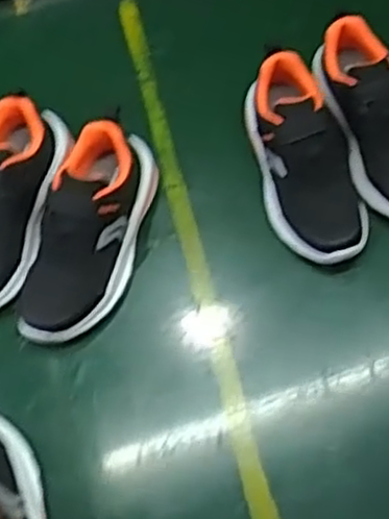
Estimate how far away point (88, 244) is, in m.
0.680
